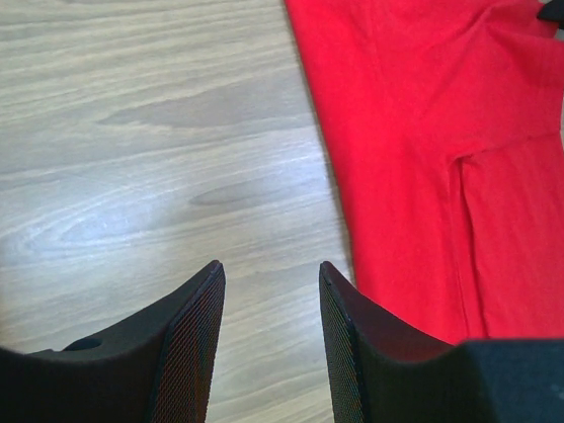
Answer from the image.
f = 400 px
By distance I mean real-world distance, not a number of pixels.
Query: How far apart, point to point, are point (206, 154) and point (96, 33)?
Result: approx. 11.7 centimetres
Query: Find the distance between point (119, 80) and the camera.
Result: approx. 29.7 centimetres
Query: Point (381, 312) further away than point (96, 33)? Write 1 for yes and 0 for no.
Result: 0
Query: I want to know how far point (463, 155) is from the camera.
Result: approx. 35.2 centimetres
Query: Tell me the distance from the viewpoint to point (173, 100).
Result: approx. 30.6 centimetres
